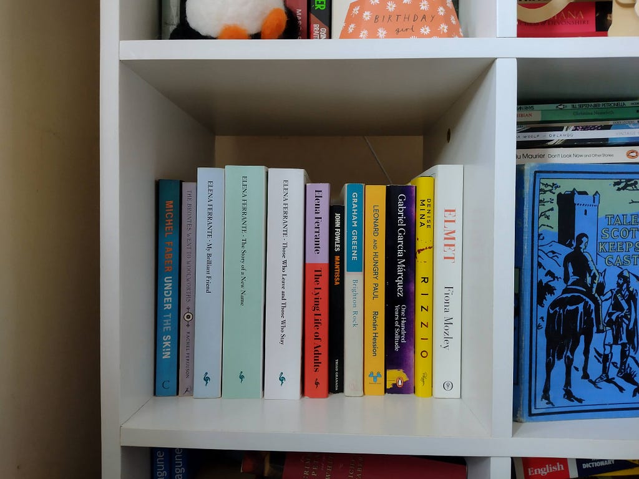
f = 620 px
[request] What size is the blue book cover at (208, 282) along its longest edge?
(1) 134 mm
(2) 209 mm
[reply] 2
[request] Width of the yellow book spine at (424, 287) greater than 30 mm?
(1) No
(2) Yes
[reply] 1
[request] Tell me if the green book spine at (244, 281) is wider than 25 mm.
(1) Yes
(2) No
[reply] 1
